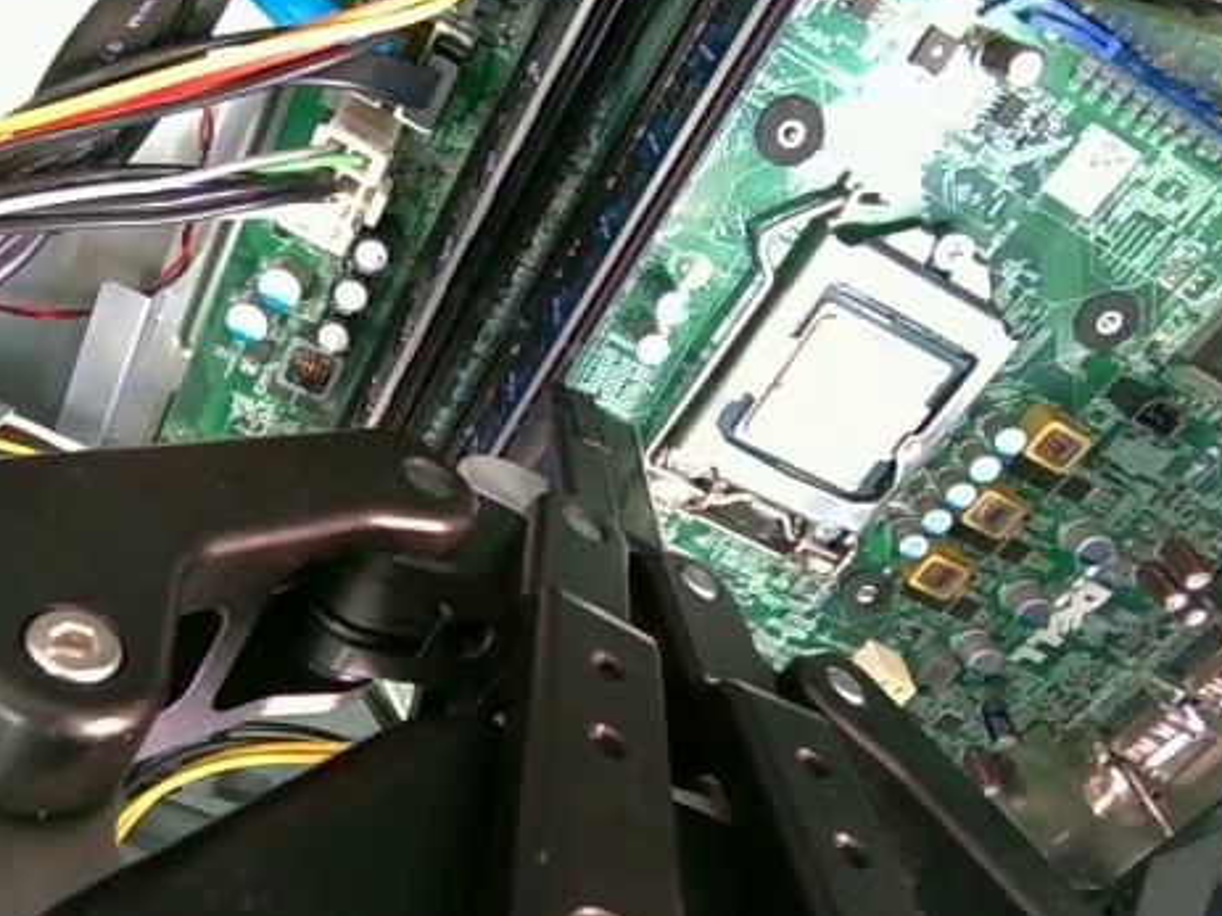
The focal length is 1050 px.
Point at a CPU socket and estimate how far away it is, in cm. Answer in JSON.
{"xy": [853, 360], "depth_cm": 20.2}
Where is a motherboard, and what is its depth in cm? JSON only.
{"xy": [935, 238], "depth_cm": 19.1}
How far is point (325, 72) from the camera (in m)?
0.139
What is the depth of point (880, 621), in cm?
24.3
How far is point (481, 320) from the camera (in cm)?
19.9
